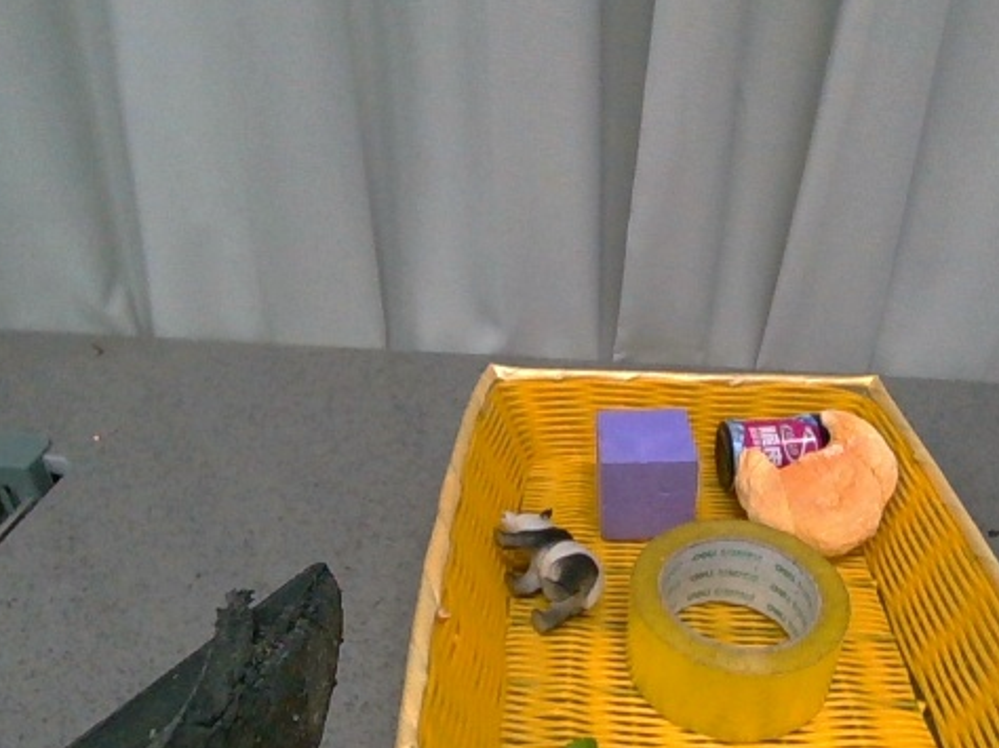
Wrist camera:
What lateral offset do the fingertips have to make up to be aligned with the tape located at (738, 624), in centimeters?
Right 6.4 centimetres.
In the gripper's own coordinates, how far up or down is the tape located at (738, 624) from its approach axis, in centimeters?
Down 25.8 centimetres.
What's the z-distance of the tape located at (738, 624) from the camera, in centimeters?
Approx. 47.2 centimetres.
